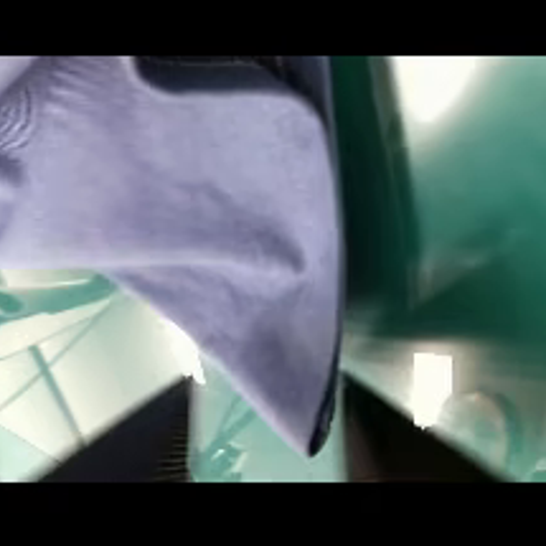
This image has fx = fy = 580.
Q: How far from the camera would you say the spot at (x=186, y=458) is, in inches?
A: 6 inches
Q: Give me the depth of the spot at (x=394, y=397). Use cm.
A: 14 centimeters
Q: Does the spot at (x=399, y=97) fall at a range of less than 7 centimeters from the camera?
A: no
